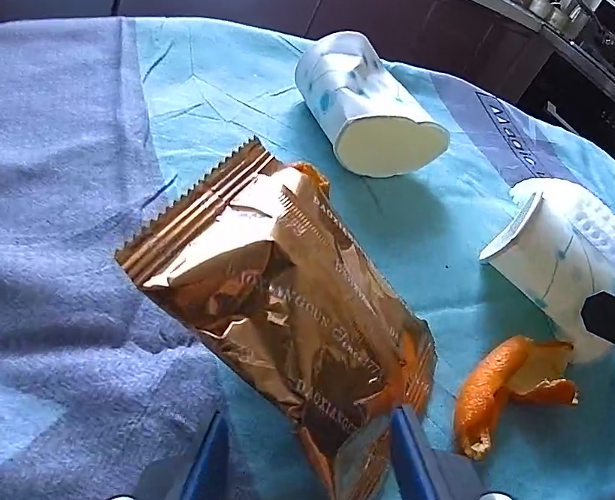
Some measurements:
1. closest to cam between the point at <49, 306> and the point at <321, 59>?
The point at <49, 306>.
2. Quick one: depth of the point at <468, 340>, in centimetres? Don't use digits.
Nineteen centimetres.
3. Range to the point at <531, 337>, in centimetres? Don't use digits.
Twenty-one centimetres.
4. 10 centimetres: is the point at <478, 266> farther than that from the camera? Yes or no?
Yes.
5. Depth to the point at <8, 294>, please. (Unit: centimetres) Don't use digits.
Twelve centimetres.
6. How far from the camera would you say the point at <262, 259> is, in centimetres? Don't use digits.
Eleven centimetres.
